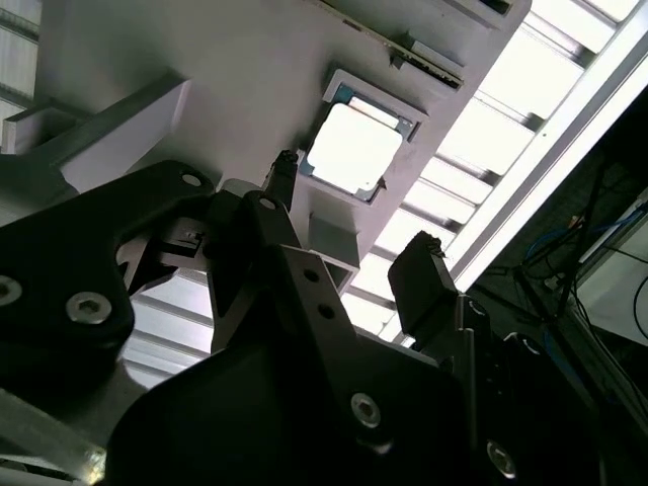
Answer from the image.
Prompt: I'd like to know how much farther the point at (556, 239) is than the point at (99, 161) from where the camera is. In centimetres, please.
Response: 103.6cm

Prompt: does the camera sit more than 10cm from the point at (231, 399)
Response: Nope

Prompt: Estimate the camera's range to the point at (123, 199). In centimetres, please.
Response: 8.8cm

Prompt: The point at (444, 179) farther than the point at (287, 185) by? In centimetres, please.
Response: 12.6cm

